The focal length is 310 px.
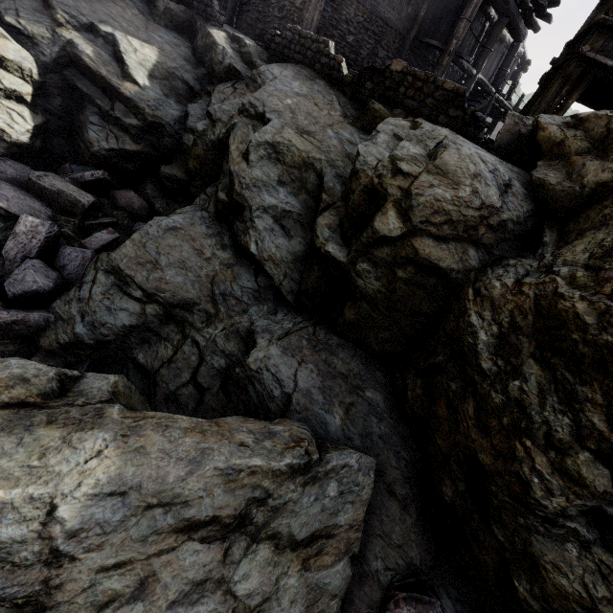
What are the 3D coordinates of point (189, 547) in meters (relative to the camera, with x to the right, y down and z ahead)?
(-0.95, 1.95, 2.48)

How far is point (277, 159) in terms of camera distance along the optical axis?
636 cm

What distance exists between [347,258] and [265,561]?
11.8ft

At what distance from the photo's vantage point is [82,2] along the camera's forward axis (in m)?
7.42

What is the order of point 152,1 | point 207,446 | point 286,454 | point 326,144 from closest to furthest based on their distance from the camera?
point 207,446, point 286,454, point 326,144, point 152,1

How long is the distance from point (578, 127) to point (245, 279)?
5431 millimetres

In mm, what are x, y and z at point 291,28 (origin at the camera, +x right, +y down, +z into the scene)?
(-398, -7454, 8211)

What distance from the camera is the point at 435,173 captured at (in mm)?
4020

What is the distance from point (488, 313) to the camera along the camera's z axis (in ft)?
11.5

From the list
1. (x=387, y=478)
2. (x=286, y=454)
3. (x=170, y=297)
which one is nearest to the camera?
(x=286, y=454)

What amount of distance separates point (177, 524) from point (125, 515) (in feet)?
1.30

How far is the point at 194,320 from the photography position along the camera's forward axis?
18.2ft

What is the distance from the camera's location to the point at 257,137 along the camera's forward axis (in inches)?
248

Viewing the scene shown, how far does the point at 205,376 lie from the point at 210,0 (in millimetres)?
10684

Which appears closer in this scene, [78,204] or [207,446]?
[207,446]

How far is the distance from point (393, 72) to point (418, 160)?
4.04 metres

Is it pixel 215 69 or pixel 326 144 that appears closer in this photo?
pixel 326 144

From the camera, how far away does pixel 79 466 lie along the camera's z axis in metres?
2.31

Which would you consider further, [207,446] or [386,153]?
[386,153]

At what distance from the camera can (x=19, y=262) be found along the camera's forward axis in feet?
18.4

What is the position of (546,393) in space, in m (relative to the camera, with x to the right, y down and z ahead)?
(2.26, 0.82, 2.89)

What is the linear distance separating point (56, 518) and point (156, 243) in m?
4.78

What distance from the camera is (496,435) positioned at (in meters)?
3.05
